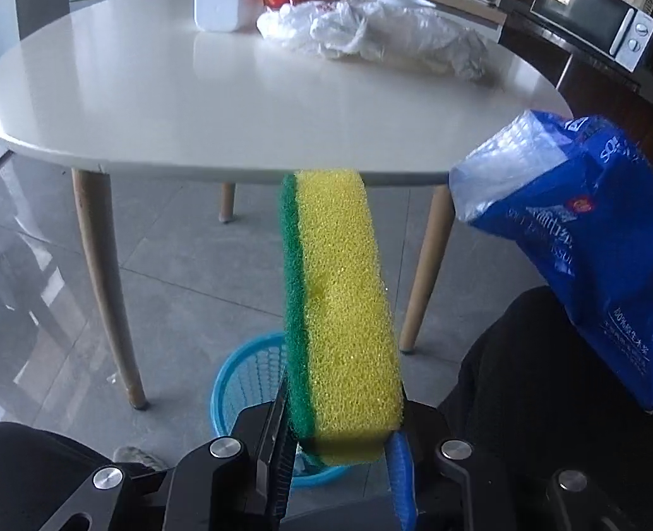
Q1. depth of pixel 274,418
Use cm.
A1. 8.2 cm, roughly.

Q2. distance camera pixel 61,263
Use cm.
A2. Maybe 98.6 cm.

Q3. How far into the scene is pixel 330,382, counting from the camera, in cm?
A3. Looks like 8.3 cm.

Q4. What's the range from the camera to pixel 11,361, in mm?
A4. Somewhere near 754 mm.

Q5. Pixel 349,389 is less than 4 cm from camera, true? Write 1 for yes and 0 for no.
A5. 0

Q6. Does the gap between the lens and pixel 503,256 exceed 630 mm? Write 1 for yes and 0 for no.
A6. 1

